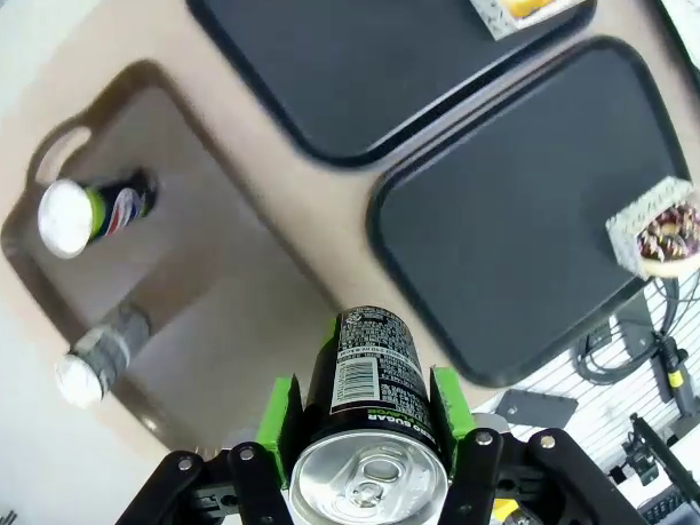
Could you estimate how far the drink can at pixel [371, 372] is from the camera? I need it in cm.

Roughly 13 cm.

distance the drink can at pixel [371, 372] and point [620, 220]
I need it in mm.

Roughly 365 mm in a straight line.

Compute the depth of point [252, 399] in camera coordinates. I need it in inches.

17 in from the camera.

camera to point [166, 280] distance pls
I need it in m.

Roughly 0.39 m.

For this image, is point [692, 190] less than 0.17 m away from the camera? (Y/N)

N

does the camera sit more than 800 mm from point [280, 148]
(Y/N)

N

